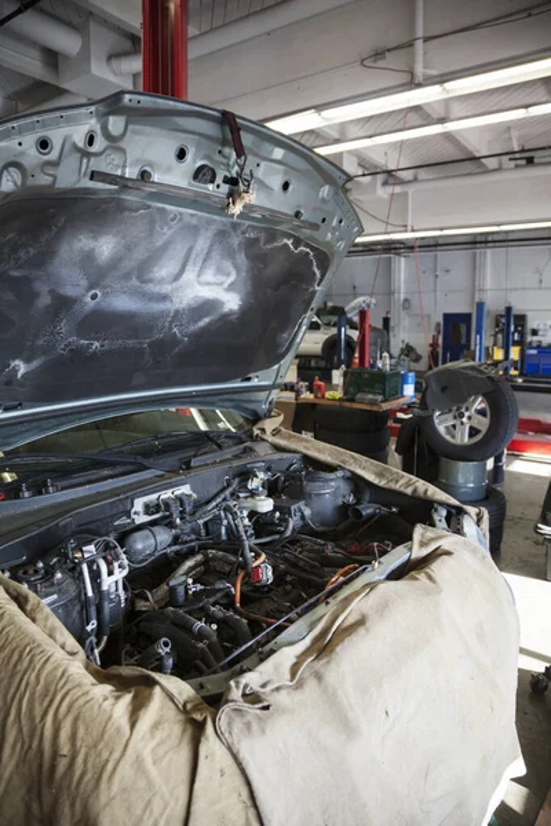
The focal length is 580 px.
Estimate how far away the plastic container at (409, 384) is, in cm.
623.4
